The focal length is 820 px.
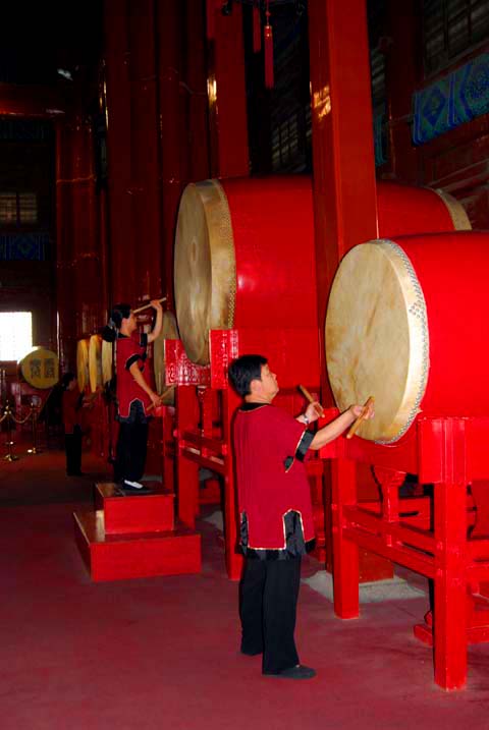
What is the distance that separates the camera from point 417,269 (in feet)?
9.04

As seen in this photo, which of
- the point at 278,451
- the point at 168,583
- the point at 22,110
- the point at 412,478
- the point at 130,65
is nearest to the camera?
the point at 278,451

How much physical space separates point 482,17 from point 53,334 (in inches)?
624

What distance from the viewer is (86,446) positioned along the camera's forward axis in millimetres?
12664

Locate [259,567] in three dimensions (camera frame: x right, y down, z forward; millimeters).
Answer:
(51, 707, 2844)

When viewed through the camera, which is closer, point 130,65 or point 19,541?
point 19,541

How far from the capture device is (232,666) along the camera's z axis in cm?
286

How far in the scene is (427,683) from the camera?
266 cm

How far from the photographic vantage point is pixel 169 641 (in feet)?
10.4

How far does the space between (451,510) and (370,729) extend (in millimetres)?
710

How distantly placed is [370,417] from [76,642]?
4.74ft

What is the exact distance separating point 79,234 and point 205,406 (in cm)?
1146

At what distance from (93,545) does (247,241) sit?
1.72 metres

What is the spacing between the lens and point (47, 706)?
2562mm

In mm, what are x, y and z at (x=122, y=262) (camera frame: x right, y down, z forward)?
(-1403, -1185, 9398)

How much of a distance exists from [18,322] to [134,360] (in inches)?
636

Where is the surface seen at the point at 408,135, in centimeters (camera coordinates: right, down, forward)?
(149, -208, 741)

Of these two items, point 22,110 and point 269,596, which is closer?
point 269,596

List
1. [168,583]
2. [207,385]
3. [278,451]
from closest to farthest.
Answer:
[278,451] < [168,583] < [207,385]

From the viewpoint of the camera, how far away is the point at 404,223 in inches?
166

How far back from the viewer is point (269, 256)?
406cm

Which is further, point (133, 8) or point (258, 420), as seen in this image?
point (133, 8)

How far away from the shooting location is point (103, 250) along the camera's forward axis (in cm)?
1430
